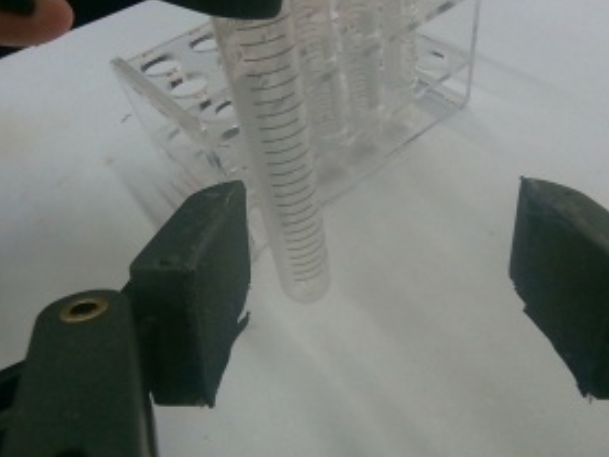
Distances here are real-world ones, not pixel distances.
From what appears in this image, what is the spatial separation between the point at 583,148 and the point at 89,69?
0.335m

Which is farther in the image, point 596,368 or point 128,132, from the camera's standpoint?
point 128,132

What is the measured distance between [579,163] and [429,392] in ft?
0.462

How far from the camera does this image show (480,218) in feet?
0.708

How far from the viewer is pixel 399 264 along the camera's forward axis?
0.681 ft

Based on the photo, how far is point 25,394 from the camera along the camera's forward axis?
0.058 m

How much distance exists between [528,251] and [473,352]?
9.8 cm

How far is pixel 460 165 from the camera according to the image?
9.38 inches

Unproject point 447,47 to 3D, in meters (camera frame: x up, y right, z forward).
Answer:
(0.097, 0.076, 0.247)

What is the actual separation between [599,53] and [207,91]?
0.244m

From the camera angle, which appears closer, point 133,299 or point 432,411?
point 133,299

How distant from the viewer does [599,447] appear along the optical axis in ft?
0.488

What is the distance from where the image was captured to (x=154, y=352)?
0.076m

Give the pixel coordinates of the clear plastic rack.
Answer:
(366, 110)

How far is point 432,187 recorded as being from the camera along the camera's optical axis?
232 mm

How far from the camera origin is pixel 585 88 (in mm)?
260

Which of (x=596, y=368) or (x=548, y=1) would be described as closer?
(x=596, y=368)

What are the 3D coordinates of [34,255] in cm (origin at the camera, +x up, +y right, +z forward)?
(-1.3, -13.3, 24.9)
